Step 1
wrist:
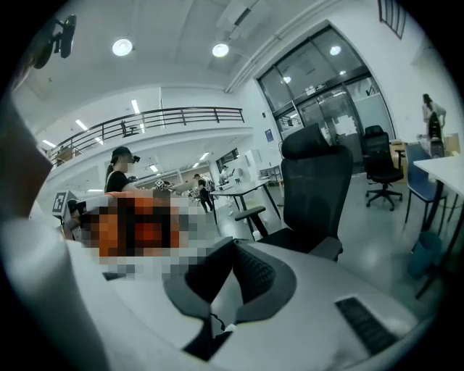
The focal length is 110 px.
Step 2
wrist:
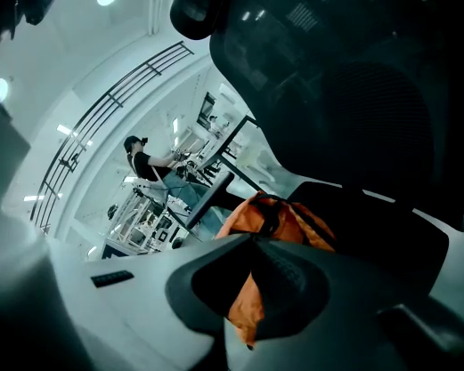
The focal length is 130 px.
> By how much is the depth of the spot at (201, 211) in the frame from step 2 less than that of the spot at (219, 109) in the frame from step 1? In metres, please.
3.34 m
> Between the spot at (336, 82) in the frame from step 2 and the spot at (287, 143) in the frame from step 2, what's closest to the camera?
the spot at (336, 82) in the frame from step 2
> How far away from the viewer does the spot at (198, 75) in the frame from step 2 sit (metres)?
3.18 m
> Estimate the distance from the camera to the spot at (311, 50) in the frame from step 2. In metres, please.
0.11 m
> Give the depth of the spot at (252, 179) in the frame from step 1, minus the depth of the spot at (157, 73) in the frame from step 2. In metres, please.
2.04 m
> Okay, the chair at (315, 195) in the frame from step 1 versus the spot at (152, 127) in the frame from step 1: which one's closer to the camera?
the chair at (315, 195) in the frame from step 1
